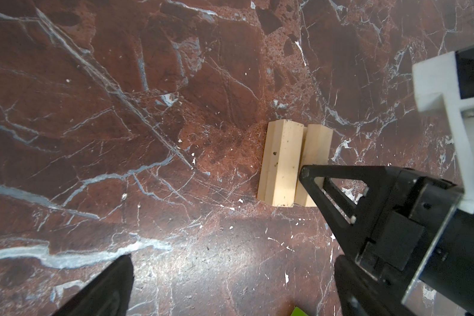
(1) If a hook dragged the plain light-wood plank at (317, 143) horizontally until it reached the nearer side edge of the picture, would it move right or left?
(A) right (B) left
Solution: (A) right
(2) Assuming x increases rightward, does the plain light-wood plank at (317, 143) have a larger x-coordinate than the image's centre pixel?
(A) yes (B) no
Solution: (A) yes
